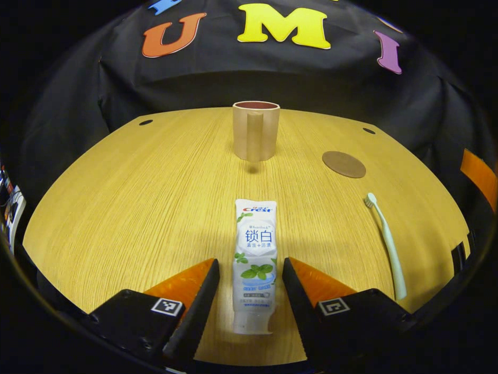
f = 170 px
Input: How wide is the tan cup where the fingers would close on it?
Output: 2.6 inches
Input: Okay, the tan cup versus the toothpaste: which one's closer to the camera?
Output: the toothpaste
